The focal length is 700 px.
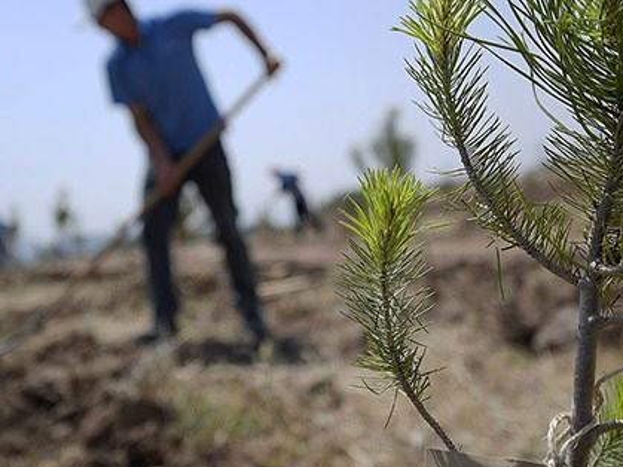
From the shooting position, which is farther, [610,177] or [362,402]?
[362,402]

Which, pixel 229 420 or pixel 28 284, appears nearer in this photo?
pixel 229 420

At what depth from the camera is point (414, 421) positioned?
9.77 ft

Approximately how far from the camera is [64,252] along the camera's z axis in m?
21.1

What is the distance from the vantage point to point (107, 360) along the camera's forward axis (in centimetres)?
404

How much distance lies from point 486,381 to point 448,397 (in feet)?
1.41

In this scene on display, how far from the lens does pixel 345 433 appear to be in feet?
9.36

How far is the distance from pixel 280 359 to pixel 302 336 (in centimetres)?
68

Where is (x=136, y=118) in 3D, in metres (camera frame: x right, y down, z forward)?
(-1.04, -0.68, 4.11)

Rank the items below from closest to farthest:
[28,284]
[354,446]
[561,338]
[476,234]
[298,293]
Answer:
[354,446]
[561,338]
[298,293]
[28,284]
[476,234]

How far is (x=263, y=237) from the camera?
53.5 ft

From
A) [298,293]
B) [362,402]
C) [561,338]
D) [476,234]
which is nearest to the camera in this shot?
[362,402]

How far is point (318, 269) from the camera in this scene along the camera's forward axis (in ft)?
25.9

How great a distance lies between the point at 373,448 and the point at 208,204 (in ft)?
7.04

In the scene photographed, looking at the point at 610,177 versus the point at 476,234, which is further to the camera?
the point at 476,234

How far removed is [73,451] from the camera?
102 inches

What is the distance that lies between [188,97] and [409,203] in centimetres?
358

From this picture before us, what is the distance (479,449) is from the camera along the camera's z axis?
270cm

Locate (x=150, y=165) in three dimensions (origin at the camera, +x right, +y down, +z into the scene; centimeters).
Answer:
(-104, -44, 452)

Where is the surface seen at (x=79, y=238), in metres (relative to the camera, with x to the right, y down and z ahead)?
(-7.02, 0.16, 21.10)

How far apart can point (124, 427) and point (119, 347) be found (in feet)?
6.53

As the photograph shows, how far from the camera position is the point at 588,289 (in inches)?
30.7

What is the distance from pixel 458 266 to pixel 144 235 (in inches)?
132
